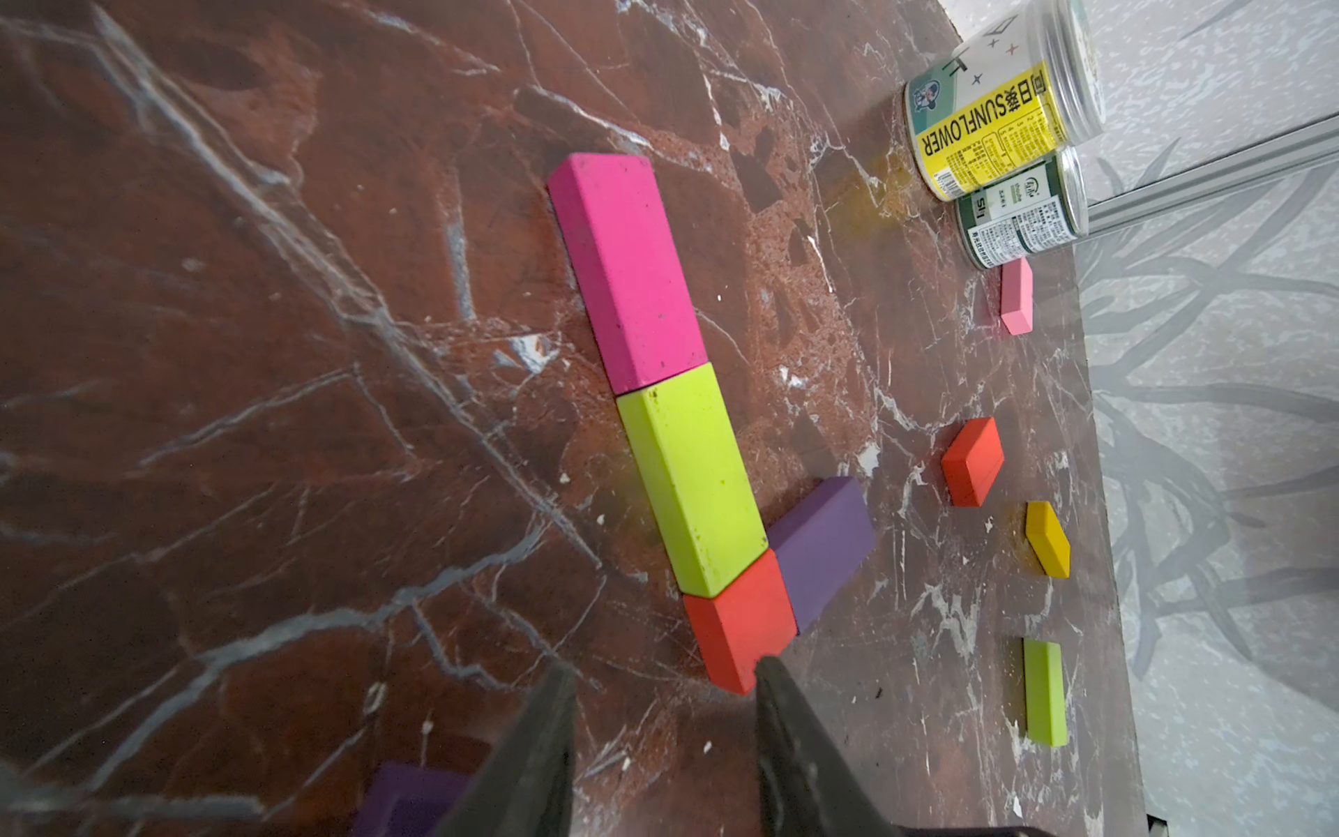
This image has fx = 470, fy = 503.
<question>Measure the magenta block near (630, 268) to the red corner block near (739, 615), straight line. In cm, please.</question>
<answer>10.0</answer>
<question>I'd like to know the width of the magenta block near (630, 268). In cm, please.</question>
<answer>3.1</answer>
<question>Compute the depth of the magenta block near (630, 268) in camera coordinates. In cm, please.</question>
<answer>12.9</answer>
